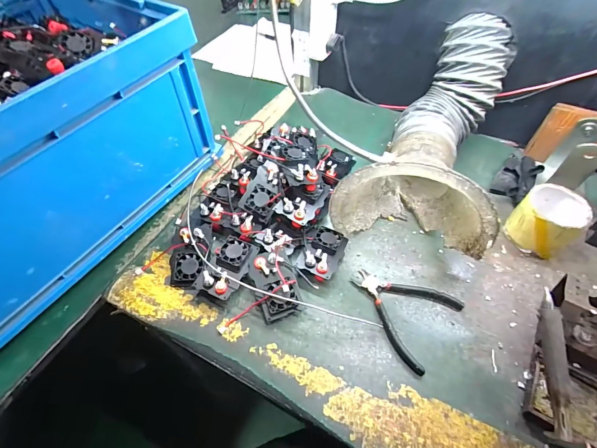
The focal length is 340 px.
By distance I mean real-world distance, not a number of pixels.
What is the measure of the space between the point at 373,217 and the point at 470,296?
0.180 metres

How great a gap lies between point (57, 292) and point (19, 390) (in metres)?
0.120

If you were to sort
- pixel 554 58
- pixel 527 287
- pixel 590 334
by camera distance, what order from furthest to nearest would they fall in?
pixel 554 58
pixel 527 287
pixel 590 334

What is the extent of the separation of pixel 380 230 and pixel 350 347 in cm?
19.3

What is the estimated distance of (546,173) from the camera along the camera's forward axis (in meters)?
0.564

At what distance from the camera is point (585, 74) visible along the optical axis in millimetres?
509

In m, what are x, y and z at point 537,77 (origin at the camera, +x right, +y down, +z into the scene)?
(0.404, -0.249, 0.568)

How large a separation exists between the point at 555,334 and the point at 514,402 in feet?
0.357

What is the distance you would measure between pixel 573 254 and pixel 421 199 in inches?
9.68

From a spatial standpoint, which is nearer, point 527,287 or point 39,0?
point 527,287

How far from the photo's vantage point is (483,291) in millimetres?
482

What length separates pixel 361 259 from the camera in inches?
20.09

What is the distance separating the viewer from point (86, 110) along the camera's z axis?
1.279 ft

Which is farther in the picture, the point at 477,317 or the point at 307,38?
the point at 307,38

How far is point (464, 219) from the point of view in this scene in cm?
47.2

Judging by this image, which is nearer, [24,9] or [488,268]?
[488,268]

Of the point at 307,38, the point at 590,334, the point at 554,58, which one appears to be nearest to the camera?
the point at 590,334

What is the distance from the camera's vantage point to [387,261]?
0.507m

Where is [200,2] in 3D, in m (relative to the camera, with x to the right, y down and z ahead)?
(-0.499, -1.126, 1.721)

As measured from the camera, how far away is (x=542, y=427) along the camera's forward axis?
35.9 cm

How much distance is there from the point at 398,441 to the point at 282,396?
0.136 metres

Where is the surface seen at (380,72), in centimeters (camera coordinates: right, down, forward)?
(17.1, -31.7, 70.5)

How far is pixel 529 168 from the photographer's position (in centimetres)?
57.2
